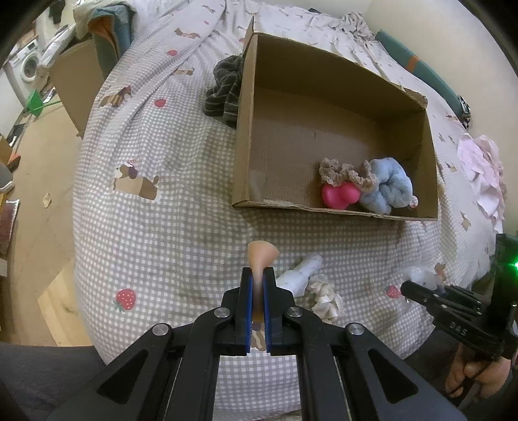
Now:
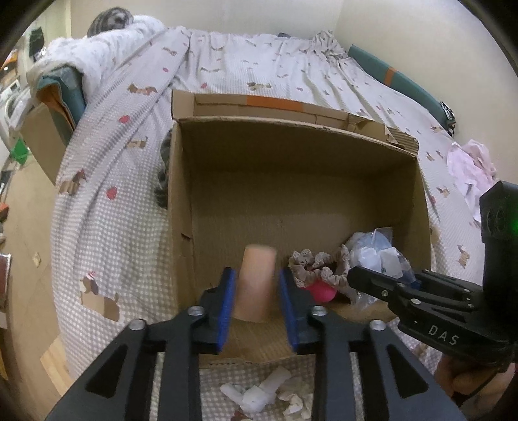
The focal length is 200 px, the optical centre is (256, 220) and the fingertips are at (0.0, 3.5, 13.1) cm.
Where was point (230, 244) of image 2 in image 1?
[272, 141]
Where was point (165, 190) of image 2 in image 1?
[221, 98]
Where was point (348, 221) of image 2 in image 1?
[367, 148]
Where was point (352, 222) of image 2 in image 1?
[370, 151]
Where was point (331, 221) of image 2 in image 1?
[353, 144]
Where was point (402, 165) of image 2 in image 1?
[413, 113]
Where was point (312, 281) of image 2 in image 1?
[341, 181]
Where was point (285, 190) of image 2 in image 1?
[319, 113]
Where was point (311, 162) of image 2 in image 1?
[342, 95]
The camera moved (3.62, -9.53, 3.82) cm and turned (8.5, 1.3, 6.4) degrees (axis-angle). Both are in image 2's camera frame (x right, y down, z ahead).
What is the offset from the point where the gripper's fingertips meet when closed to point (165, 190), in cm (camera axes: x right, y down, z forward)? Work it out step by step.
In image 1: (221, 98)
Lens distortion: too large to triangulate
Depth ≈ 24.0 cm
Right of the camera ≈ -12.0 cm
Down from the camera ≈ -3.9 cm
Offset = (right, down, depth) - fingertips = (-12.0, -3.9, 24.0) - (0.0, 3.5, 13.1) = (-12.0, -7.4, 10.9) cm
Between the fingers? no
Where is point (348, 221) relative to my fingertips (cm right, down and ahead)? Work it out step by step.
In image 1: (367, 148)
Lens distortion: too large to triangulate
Depth ≈ 26.5 cm
Right of the camera ≈ 13.1 cm
Down from the camera ≈ 0.2 cm
Offset = (right, down, depth) - fingertips = (13.1, 0.2, 26.5) - (0.0, 3.5, 13.1) = (13.1, -3.3, 13.4) cm
Between the fingers? no
